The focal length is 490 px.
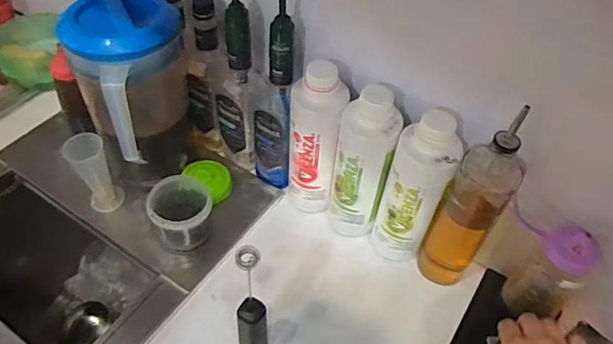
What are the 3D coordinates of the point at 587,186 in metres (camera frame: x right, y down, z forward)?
(0.324, 0.016, 0.569)

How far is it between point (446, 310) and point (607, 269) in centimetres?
21.7

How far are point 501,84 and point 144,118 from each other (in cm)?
47.9

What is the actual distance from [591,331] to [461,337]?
163mm

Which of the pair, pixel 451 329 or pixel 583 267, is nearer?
pixel 583 267

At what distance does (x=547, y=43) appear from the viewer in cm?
54.8

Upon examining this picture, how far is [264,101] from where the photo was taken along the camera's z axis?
30.31 inches

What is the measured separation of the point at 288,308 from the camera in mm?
688

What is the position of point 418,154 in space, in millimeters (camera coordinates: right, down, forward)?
(136, -22, 598)

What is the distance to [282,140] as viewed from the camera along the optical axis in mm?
741

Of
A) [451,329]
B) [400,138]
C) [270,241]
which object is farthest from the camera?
[270,241]

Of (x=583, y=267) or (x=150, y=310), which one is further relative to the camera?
(x=150, y=310)

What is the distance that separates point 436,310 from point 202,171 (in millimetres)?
410

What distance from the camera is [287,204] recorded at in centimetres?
80.8

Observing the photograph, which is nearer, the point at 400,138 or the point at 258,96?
the point at 400,138

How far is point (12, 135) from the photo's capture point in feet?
2.869

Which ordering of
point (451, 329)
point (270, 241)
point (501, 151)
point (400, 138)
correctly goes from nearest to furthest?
point (501, 151) < point (400, 138) < point (451, 329) < point (270, 241)

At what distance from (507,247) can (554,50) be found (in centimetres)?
31.1

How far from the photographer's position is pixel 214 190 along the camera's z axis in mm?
762

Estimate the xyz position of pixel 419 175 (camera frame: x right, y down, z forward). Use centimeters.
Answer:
(13.8, 0.4, 60.5)

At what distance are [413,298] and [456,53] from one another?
0.354m

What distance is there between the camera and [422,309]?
712 millimetres

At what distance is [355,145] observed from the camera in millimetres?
638
